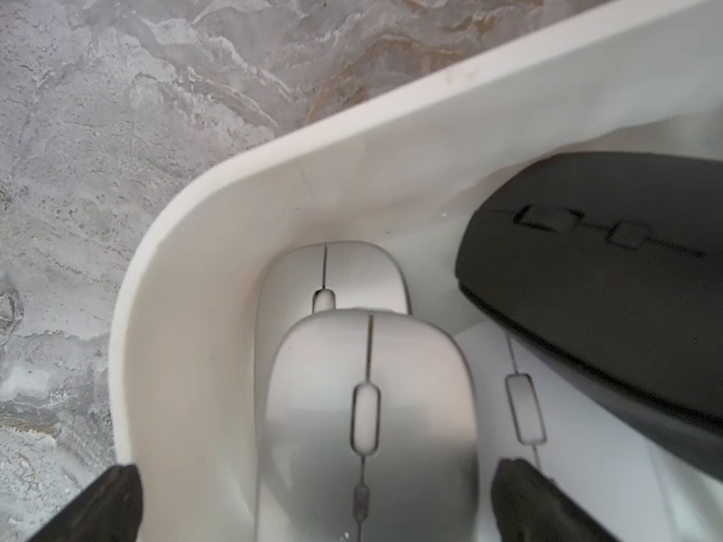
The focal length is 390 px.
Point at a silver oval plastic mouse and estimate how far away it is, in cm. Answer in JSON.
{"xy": [368, 448], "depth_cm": 9.4}
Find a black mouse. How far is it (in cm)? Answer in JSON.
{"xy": [692, 277], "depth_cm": 7.8}
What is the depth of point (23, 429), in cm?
19.7
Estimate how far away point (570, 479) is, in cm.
10.9
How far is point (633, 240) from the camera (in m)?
0.087
